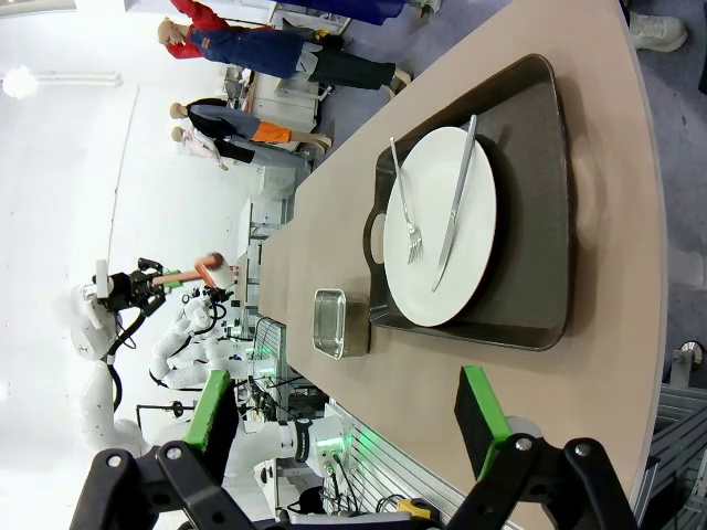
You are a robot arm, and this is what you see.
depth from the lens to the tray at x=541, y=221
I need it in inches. Somewhere near 14.1in.
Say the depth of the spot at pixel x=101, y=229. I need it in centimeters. 471.0cm or so.
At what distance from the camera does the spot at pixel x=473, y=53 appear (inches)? Roughly 18.7in.
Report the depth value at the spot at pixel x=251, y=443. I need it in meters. Maybe 1.064m.
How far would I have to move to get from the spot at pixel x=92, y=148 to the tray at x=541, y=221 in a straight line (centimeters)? roughly 602.3cm
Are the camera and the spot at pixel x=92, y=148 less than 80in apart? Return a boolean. False
